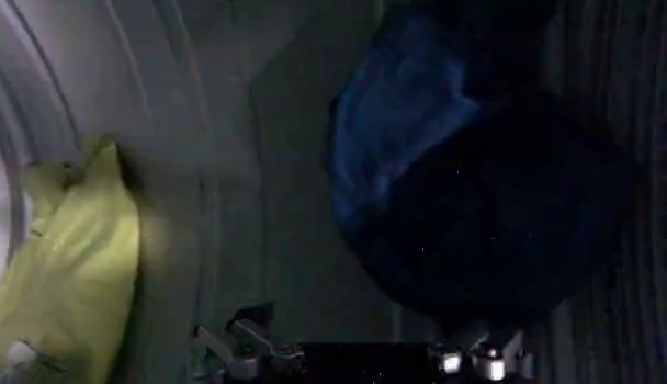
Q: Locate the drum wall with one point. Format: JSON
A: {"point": [203, 114]}
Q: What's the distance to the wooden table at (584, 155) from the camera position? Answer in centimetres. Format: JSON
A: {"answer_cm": null}
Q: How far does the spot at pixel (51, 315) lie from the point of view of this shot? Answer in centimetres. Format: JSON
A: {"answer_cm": 37.1}
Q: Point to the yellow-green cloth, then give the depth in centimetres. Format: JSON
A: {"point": [66, 279], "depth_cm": 37.9}
